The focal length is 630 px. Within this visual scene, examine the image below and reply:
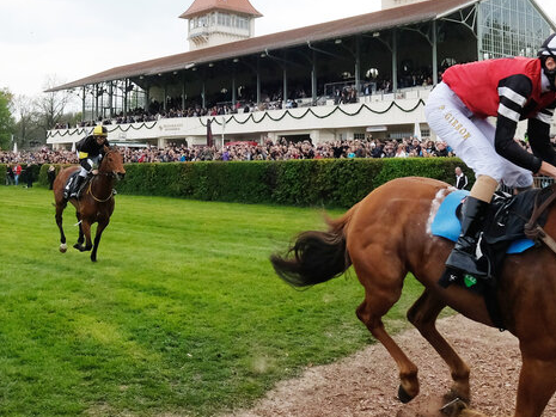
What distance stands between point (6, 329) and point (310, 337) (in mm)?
3107

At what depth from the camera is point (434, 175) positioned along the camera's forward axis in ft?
56.2

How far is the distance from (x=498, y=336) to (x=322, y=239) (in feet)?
9.38

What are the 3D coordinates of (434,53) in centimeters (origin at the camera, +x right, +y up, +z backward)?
(810, 807, -3162)

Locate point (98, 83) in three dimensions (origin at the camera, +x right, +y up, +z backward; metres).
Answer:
(-15.57, 11.08, -57.67)

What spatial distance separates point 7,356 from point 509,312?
15.0 ft

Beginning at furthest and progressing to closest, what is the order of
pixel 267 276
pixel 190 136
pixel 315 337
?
pixel 190 136 > pixel 267 276 > pixel 315 337

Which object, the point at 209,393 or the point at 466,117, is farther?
the point at 209,393

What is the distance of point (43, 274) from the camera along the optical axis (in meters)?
9.94

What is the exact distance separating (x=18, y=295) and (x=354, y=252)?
5.31m

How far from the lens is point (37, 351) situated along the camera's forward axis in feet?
20.3

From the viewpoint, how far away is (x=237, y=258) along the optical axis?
11373mm

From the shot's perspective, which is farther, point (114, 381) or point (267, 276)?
point (267, 276)

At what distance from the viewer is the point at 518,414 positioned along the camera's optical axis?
3412 mm

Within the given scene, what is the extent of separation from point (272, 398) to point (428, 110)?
2618 millimetres

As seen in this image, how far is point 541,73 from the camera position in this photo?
3644mm

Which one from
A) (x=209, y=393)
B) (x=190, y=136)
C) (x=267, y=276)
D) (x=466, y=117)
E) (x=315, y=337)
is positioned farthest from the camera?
(x=190, y=136)

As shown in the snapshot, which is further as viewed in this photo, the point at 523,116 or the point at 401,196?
the point at 401,196

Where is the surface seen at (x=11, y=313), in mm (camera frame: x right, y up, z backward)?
(-2951, -1175, -7538)

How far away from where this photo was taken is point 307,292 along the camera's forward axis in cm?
887

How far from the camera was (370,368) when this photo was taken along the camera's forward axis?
582cm

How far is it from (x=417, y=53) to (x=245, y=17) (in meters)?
37.0

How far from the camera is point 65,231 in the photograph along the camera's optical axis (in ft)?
51.7
